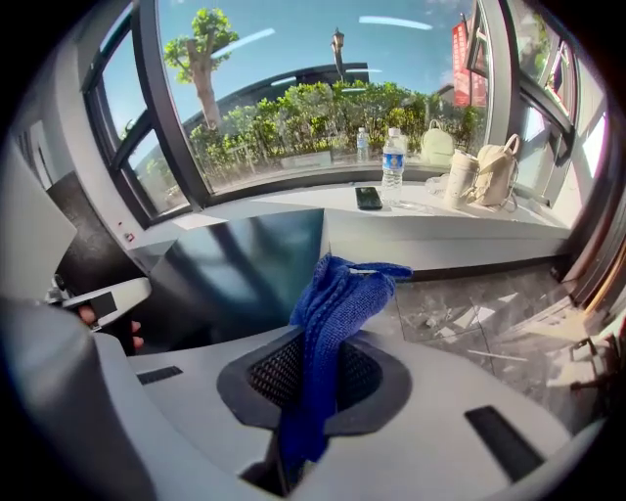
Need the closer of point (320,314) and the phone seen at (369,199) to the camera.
Point (320,314)
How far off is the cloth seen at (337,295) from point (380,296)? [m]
0.029 metres
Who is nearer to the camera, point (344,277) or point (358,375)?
Point (358,375)
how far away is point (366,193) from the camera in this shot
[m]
0.519 metres
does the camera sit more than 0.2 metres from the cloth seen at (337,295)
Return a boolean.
False
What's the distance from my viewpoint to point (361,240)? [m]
0.501 metres
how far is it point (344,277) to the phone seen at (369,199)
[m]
0.464 metres
